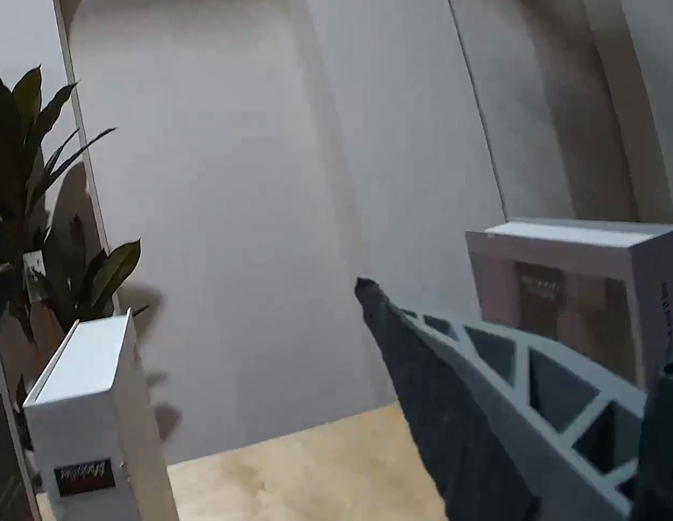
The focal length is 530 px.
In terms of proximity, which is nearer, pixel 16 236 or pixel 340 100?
pixel 16 236

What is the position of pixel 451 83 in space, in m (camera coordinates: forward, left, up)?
(1.770, -0.397, 0.570)

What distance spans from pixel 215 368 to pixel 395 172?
86.8 centimetres

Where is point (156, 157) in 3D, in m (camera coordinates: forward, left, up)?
(1.645, 0.575, 0.325)

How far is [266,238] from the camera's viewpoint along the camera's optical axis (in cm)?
178.9

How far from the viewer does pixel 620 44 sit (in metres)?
2.091

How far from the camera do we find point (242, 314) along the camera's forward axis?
178.4cm

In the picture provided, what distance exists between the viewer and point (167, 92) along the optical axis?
163.7 centimetres

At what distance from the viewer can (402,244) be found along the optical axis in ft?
5.716

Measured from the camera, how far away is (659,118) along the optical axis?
6.833ft

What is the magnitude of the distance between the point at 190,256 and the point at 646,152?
180.2 cm

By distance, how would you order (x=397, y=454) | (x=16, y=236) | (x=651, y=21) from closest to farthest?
(x=397, y=454) → (x=16, y=236) → (x=651, y=21)

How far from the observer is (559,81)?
215.6 cm

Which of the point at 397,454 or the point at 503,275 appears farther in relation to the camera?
the point at 397,454

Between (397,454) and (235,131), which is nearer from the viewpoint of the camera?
(397,454)

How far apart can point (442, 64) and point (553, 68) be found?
65.6cm

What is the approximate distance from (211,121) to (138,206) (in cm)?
38.1

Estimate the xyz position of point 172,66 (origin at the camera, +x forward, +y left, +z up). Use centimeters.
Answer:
(163.5, 52.5, 64.2)

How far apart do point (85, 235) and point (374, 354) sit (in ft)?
3.435

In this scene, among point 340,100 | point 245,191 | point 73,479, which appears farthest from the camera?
point 245,191

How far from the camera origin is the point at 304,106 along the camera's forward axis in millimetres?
1797

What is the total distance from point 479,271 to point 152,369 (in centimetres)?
148.1

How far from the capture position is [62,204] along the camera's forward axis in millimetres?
1374
